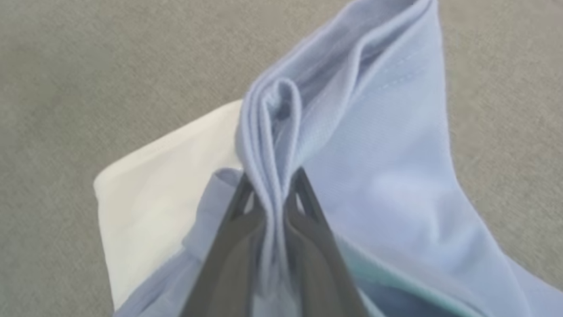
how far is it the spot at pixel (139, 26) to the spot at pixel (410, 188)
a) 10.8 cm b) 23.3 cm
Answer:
b
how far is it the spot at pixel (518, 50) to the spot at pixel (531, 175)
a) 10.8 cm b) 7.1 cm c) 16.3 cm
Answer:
a
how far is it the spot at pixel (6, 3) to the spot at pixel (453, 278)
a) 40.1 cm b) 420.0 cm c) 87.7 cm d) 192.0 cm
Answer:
a
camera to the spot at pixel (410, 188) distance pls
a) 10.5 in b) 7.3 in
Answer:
b
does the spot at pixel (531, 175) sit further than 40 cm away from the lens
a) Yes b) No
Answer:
b
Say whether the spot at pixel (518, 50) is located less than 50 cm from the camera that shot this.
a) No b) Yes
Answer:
b
